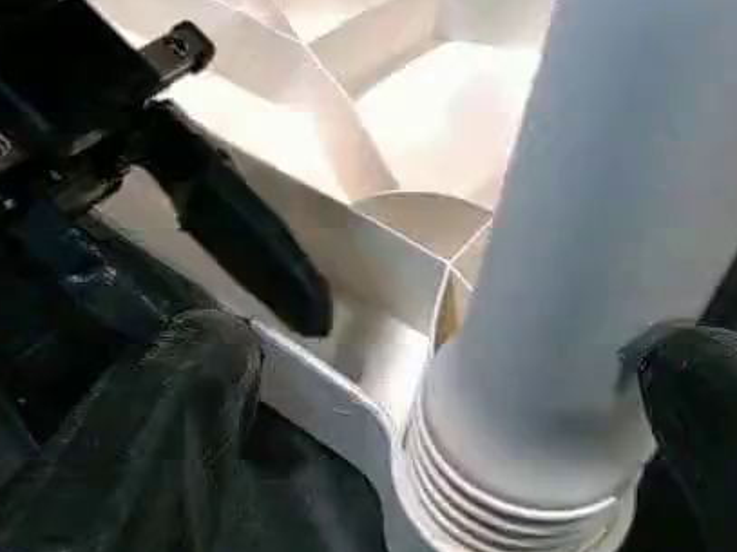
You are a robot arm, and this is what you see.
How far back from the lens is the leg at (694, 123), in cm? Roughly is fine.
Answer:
9 cm
